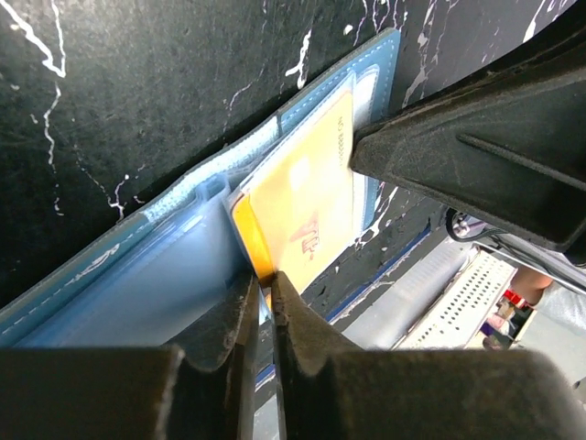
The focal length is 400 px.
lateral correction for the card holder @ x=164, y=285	left
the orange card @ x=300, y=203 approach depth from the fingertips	13 millimetres
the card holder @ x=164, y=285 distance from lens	111 millimetres
